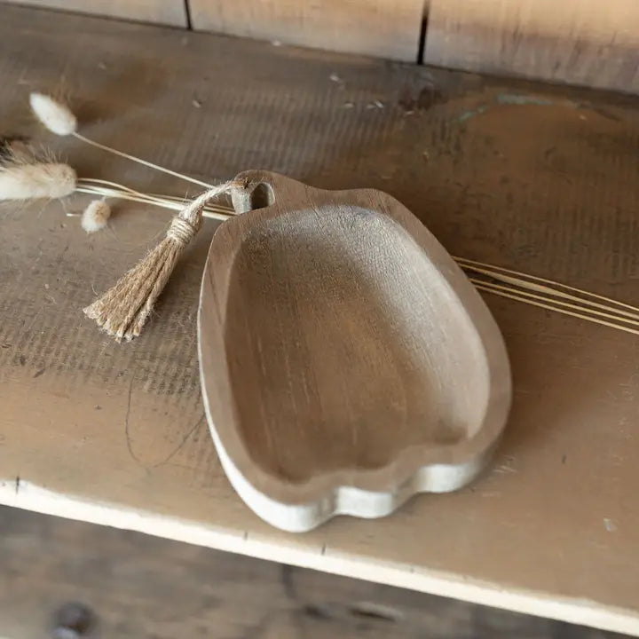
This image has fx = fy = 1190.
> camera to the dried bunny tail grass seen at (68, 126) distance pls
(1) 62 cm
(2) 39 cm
(1) 62 cm
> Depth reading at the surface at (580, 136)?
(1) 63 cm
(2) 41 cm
(1) 63 cm
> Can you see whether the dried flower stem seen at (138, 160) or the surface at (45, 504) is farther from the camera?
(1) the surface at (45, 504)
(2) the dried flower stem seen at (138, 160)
(2) the dried flower stem seen at (138, 160)
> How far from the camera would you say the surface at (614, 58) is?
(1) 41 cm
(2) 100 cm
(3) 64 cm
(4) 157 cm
(3) 64 cm
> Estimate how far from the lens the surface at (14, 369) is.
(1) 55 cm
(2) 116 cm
(1) 55 cm
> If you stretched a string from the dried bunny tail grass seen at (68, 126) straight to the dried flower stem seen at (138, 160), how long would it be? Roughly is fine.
4 cm
